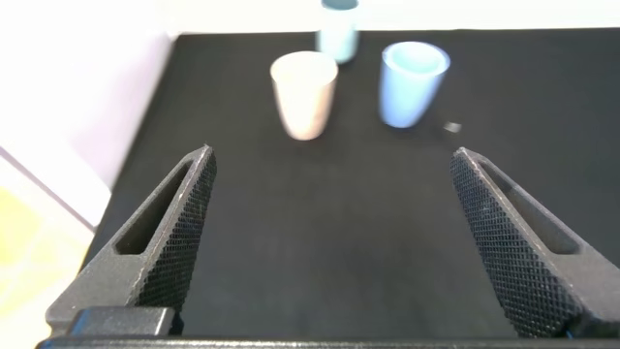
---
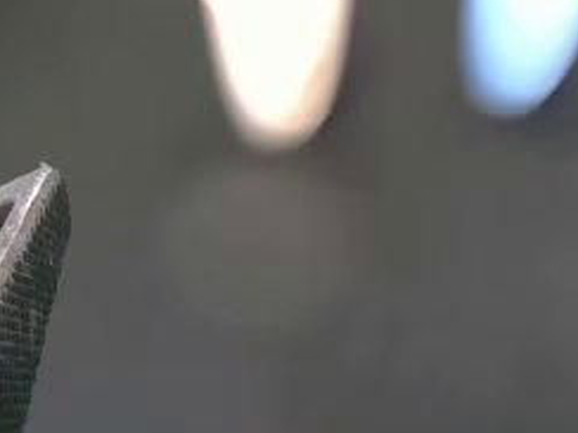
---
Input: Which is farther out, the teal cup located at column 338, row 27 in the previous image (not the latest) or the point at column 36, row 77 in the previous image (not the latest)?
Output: It would be the teal cup located at column 338, row 27 in the previous image (not the latest).
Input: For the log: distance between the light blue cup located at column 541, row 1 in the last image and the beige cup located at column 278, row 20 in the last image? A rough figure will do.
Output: 14cm or so.
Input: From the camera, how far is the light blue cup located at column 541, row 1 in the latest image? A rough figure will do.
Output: I'd estimate 41cm.
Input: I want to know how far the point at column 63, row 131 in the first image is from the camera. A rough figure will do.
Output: The point at column 63, row 131 in the first image sits about 36cm away.
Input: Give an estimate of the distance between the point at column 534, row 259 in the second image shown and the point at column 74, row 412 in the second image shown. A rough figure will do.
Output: Somewhere around 24cm.
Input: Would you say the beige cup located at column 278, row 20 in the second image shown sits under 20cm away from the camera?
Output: No
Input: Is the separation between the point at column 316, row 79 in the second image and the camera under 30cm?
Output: No
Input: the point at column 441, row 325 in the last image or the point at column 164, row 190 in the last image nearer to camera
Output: The point at column 441, row 325 in the last image is nearer the lens.
